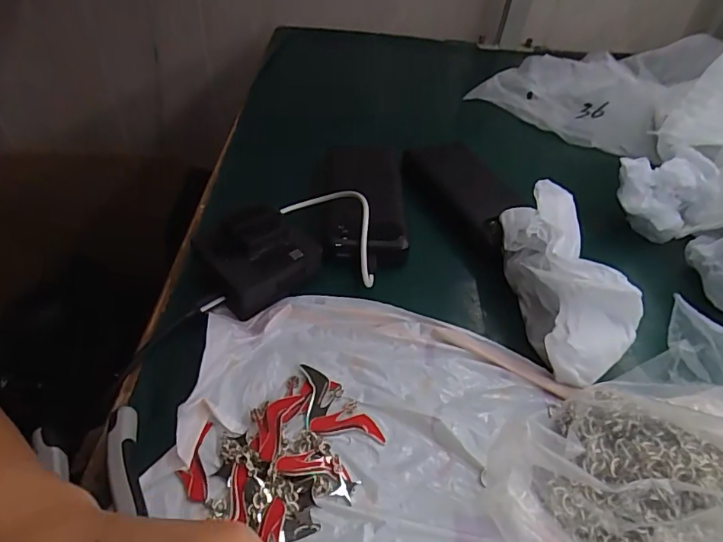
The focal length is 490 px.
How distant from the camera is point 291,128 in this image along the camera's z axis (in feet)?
2.761

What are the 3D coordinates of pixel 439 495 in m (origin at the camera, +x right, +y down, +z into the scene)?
(0.045, 0.130, 0.286)

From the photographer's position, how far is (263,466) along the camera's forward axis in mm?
279

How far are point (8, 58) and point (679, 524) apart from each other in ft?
3.726

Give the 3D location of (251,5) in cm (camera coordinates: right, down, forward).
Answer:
(-18.4, -44.3, 81.8)

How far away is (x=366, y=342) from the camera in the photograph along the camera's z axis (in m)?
0.354

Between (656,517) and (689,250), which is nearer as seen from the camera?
(656,517)

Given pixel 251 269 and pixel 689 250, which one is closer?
pixel 251 269

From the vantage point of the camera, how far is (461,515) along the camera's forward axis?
279 mm

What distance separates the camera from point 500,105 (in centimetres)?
62.7

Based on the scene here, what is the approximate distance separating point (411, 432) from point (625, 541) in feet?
0.408

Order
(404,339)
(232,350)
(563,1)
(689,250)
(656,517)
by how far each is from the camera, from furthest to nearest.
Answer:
(563,1) > (689,250) > (404,339) > (232,350) > (656,517)

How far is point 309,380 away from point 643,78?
1.868 feet

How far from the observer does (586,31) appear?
858mm

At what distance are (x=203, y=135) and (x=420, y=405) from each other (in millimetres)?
870

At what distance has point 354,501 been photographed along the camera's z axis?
277 millimetres

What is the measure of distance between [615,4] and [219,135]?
2.501 feet

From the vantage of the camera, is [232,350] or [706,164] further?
[706,164]

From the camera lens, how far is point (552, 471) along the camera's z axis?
0.285 m

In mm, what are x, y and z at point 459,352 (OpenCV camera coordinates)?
(68, 58, 349)

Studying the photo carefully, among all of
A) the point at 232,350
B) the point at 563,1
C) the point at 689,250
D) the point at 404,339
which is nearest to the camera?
the point at 232,350

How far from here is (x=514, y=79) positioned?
66.3 cm

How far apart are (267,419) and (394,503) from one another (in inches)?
3.52
